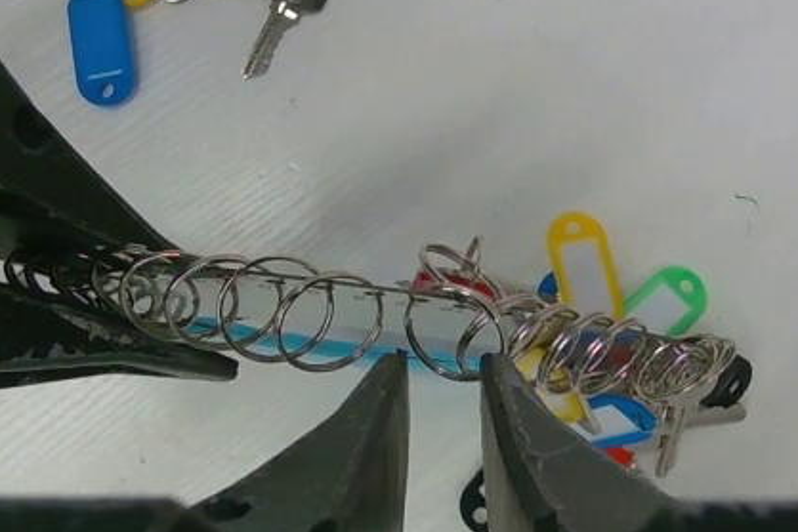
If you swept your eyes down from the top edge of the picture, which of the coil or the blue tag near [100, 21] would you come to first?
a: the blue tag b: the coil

a: the blue tag

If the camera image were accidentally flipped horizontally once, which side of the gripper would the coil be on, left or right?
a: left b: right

b: right

